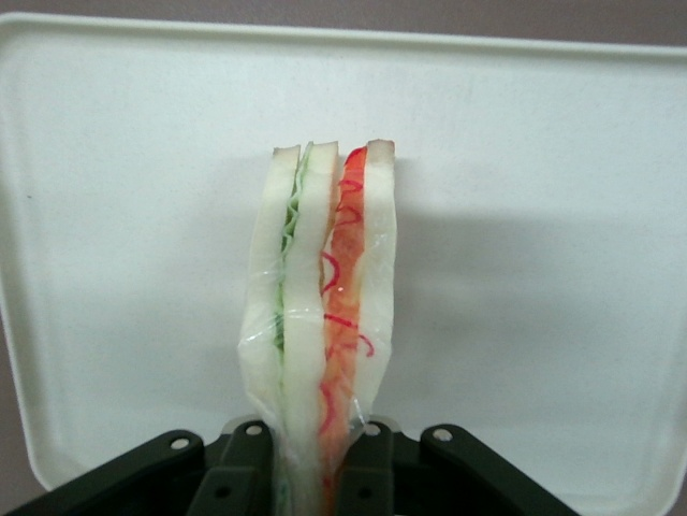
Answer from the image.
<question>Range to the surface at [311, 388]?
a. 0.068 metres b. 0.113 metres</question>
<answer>b.</answer>
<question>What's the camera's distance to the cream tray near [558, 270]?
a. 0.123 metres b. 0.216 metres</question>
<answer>b.</answer>
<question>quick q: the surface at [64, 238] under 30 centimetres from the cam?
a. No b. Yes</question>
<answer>b.</answer>
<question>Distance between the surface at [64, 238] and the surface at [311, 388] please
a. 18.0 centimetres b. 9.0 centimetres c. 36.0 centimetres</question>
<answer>a.</answer>
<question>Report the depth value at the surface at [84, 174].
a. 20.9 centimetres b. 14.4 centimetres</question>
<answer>a.</answer>
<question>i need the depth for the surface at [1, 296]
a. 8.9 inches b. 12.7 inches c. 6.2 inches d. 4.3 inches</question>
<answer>a.</answer>
